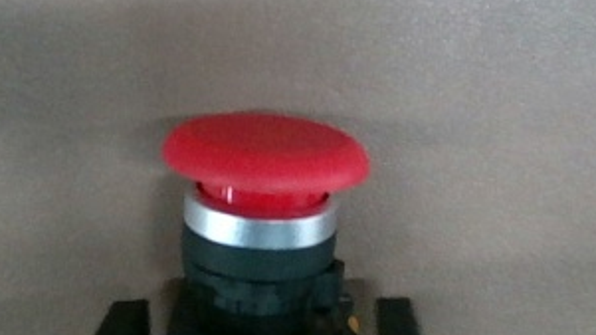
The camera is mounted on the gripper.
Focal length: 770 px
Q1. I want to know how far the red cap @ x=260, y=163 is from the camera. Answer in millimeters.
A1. It's 132 mm away.

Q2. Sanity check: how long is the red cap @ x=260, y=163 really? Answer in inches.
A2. I'd guess 1.4 in.

